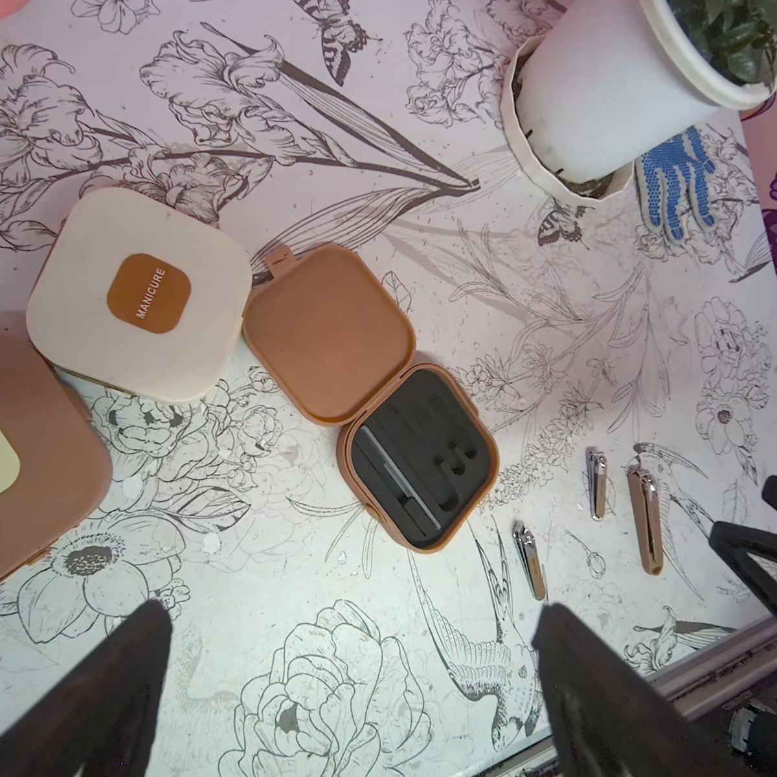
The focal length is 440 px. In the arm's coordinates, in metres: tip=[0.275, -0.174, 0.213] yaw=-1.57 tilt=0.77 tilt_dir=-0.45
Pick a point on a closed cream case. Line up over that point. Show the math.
Closed cream case: at (140, 296)
Going straight down, the gripper lands at: (236, 532)
Gap right in the picture ≈ -0.065 m
Gap up in the picture ≈ 0.131 m
Picture right, in the arm's axes = (cos(yaw), sin(yaw)) = (cos(-1.57), sin(-1.57)) = (0.001, -1.000)
Picture up, in the arm's axes = (-sin(yaw), cos(yaw)) = (1.000, 0.001)
Move = gap right × picture right + gap up × picture up = -0.065 × (0.001, -1.000) + 0.131 × (1.000, 0.001) = (0.131, 0.065) m
Goal = tip + move = (0.275, -0.174) + (0.131, 0.065) = (0.406, -0.109) m
Distance to move = √(0.131² + 0.065²) = 0.146 m
Lined up before the move (within 0.02 m)? 0.146 ≥ 0.02, so no
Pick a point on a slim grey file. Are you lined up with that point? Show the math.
Slim grey file: at (407, 485)
Going straight down, the gripper lands at: (236, 532)
Gap right in the picture ≈ 0.115 m
Gap up in the picture ≈ 0.027 m
Picture right, in the arm's axes = (cos(yaw), sin(yaw)) = (cos(-1.57), sin(-1.57)) = (0.001, -1.000)
Picture up, in the arm's axes = (-sin(yaw), cos(yaw)) = (1.000, 0.001)
Move = gap right × picture right + gap up × picture up = 0.115 × (0.001, -1.000) + 0.027 × (1.000, 0.001) = (0.027, -0.115) m
Goal = tip + move = (0.275, -0.174) + (0.027, -0.115) = (0.302, -0.289) m
Distance to move = √(0.027² + (-0.115)²) = 0.118 m
Lined up (within 0.02 m)? 0.118 ≥ 0.02, so no
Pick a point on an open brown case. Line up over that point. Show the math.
Open brown case: at (362, 383)
Going straight down, the gripper lands at: (236, 532)
Gap right in the picture ≈ 0.084 m
Gap up in the picture ≈ 0.096 m
Picture right, in the arm's axes = (cos(yaw), sin(yaw)) = (cos(-1.57), sin(-1.57)) = (0.001, -1.000)
Picture up, in the arm's axes = (-sin(yaw), cos(yaw)) = (1.000, 0.001)
Move = gap right × picture right + gap up × picture up = 0.084 × (0.001, -1.000) + 0.096 × (1.000, 0.001) = (0.096, -0.084) m
Goal = tip + move = (0.275, -0.174) + (0.096, -0.084) = (0.371, -0.258) m
Distance to move = √(0.096² + (-0.084)²) = 0.128 m
Lined up before the move (within 0.02 m)? 0.128 ≥ 0.02, so no
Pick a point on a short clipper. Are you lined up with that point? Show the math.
Short clipper: at (595, 485)
Going straight down, the gripper lands at: (236, 532)
Gap right in the picture ≈ 0.308 m
Gap up in the picture ≈ 0.024 m
Picture right, in the arm's axes = (cos(yaw), sin(yaw)) = (cos(-1.57), sin(-1.57)) = (0.001, -1.000)
Picture up, in the arm's axes = (-sin(yaw), cos(yaw)) = (1.000, 0.001)
Move = gap right × picture right + gap up × picture up = 0.308 × (0.001, -1.000) + 0.024 × (1.000, 0.001) = (0.024, -0.308) m
Goal = tip + move = (0.275, -0.174) + (0.024, -0.308) = (0.299, -0.482) m
Distance to move = √(0.024² + (-0.308)²) = 0.309 m
Lined up (within 0.02 m)? 0.309 ≥ 0.02, so no
